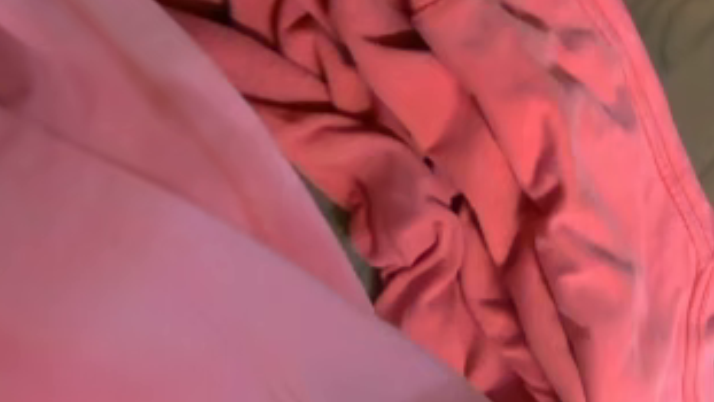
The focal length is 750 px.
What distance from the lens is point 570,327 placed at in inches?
10.92

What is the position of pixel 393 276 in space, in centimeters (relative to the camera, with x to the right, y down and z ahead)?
(1.5, 2.9, 28.6)

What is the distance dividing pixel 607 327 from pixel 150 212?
0.585 ft

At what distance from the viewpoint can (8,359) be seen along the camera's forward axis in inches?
6.69

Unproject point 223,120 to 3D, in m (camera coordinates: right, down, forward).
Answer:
(-0.028, -0.017, 0.170)

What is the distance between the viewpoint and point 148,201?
0.17m

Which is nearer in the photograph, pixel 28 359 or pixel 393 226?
pixel 28 359

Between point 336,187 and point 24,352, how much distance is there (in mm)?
137

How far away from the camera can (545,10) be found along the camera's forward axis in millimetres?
284

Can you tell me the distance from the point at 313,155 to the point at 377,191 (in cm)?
2.7

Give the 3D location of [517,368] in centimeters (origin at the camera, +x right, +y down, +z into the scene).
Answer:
(6.5, 6.8, 29.2)

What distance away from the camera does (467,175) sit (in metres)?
0.26

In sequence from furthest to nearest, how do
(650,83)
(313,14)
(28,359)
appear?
(650,83), (313,14), (28,359)

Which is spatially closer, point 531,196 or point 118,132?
point 118,132

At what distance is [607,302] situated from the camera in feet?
0.89

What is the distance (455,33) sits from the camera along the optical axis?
24.2 centimetres

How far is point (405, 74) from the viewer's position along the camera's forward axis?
0.24 meters

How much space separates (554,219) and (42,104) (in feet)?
0.55

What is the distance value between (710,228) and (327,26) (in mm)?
206

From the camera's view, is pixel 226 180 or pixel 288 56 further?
pixel 288 56

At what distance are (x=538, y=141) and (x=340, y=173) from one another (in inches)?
2.91

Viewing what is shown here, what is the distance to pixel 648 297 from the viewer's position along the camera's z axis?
317 millimetres

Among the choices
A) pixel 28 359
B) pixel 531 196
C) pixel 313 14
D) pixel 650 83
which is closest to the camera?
pixel 28 359
